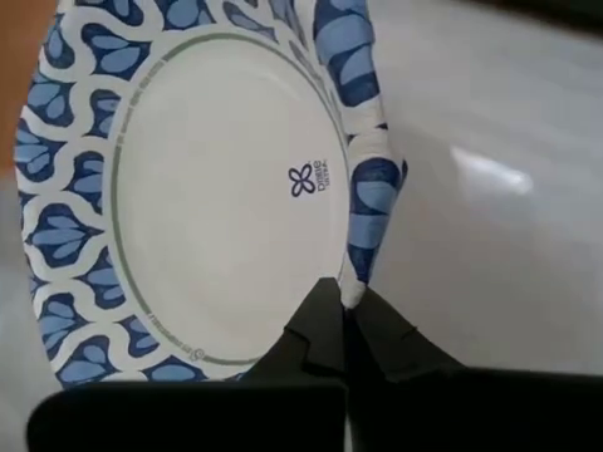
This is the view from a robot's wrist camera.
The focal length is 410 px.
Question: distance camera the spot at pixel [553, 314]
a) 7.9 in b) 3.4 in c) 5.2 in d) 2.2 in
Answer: a) 7.9 in

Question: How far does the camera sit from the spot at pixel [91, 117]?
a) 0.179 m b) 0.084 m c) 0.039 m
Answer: a) 0.179 m

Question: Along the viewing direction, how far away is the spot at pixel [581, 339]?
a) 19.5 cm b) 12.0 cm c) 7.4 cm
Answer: a) 19.5 cm

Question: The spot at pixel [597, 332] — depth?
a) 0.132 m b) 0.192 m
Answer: b) 0.192 m

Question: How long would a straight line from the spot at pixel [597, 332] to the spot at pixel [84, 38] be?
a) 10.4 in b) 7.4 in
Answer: a) 10.4 in

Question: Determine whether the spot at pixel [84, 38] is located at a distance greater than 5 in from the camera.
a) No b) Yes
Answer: b) Yes

